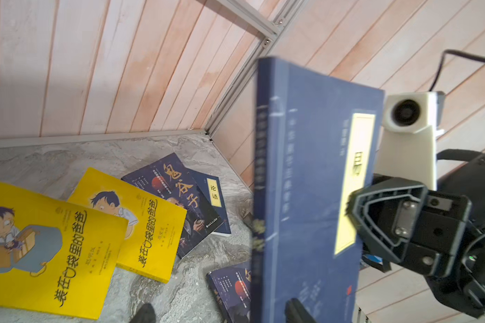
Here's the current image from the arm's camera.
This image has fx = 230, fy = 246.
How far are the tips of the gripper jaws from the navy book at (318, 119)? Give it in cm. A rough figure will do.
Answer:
9 cm.
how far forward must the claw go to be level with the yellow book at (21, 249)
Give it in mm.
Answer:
177 mm.
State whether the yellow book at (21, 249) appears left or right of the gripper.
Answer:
Left.
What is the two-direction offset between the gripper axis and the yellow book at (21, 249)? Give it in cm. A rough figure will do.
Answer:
Left: 27 cm and down: 13 cm.
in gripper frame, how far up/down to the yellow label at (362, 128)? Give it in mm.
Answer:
Up: 47 mm.
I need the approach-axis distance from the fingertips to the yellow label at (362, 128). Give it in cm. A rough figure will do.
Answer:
8 cm.
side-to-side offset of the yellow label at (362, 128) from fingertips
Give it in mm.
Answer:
Right: 90 mm.
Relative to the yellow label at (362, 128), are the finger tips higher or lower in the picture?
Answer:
Lower.
